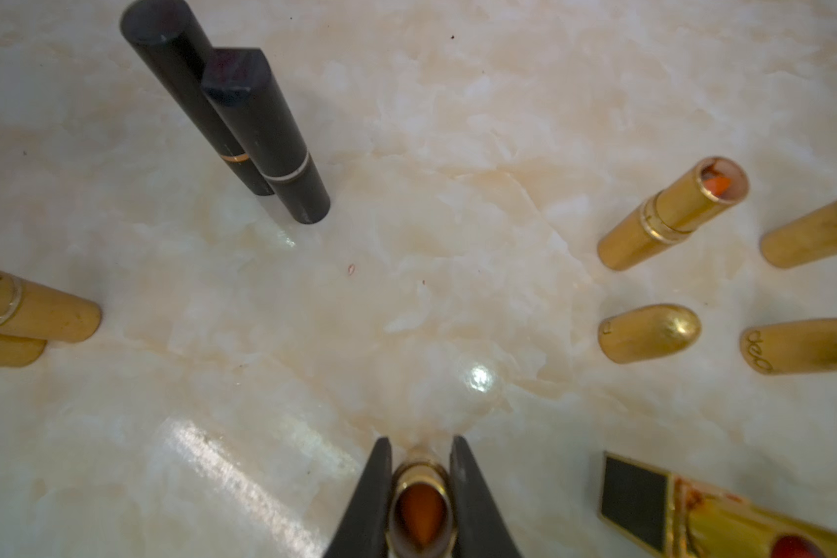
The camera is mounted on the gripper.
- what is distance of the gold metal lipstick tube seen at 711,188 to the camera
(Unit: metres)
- 0.105 m
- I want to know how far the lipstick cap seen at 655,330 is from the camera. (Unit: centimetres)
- 11.7 cm
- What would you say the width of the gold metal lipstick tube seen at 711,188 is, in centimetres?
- 1.8 cm
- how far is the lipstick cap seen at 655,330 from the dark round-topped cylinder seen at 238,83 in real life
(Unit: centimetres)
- 15.3 cm
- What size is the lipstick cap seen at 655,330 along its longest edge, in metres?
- 0.037 m
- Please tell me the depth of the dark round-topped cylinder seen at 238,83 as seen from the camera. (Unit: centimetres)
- 9.3 cm
